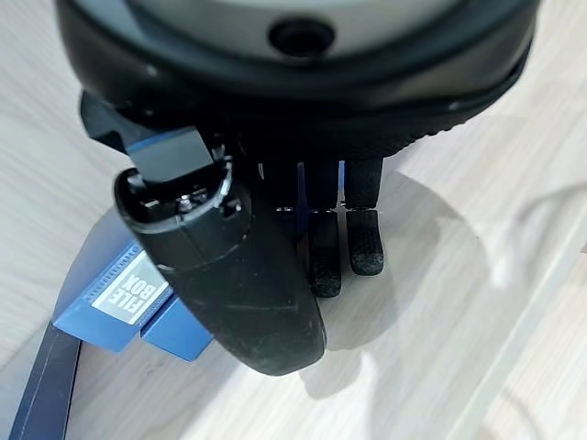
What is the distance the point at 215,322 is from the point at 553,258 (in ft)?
0.35

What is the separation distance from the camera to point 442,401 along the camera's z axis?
8.4 centimetres

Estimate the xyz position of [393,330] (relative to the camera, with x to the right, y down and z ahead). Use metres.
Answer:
(0.038, 0.038, 0.106)

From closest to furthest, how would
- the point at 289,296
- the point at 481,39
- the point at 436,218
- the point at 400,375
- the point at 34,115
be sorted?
the point at 481,39 < the point at 289,296 < the point at 400,375 < the point at 436,218 < the point at 34,115

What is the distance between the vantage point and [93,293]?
128mm

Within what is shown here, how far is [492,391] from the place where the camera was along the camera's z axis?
81 mm

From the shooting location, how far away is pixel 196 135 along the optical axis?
5.5 cm

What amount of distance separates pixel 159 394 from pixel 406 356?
15.1 centimetres

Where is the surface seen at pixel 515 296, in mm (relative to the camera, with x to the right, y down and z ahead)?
(70, 21, 89)

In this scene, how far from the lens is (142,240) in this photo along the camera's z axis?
0.188ft

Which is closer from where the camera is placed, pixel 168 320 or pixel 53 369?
pixel 168 320

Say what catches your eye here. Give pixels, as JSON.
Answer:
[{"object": "shelf", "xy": [459, 302]}, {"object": "blue folder", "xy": [115, 298]}]

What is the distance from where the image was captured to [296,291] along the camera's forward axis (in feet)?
0.25

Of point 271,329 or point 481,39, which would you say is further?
point 271,329

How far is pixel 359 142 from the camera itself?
0.243ft

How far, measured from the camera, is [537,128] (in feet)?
0.39

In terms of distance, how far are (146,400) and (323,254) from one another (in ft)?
0.49

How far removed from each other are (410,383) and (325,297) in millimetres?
52
